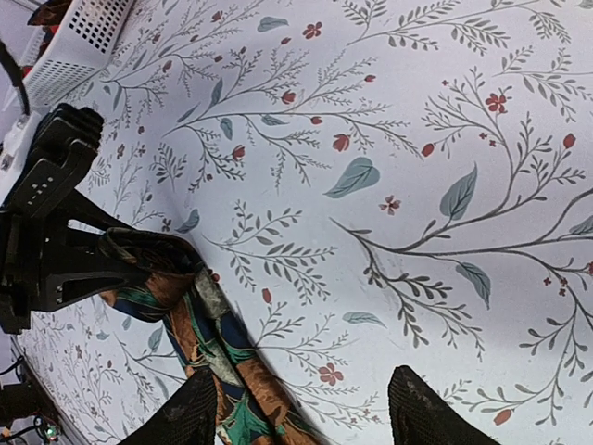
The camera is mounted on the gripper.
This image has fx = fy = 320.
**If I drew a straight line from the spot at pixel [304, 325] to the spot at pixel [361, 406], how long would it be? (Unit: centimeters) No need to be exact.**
6 cm.

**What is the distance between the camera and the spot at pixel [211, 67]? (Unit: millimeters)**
255 mm.

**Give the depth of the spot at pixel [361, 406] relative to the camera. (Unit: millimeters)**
156 mm.

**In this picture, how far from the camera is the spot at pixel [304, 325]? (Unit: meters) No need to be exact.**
0.18 m.

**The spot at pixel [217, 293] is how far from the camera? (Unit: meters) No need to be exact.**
0.21 m.

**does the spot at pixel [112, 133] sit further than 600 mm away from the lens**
No.

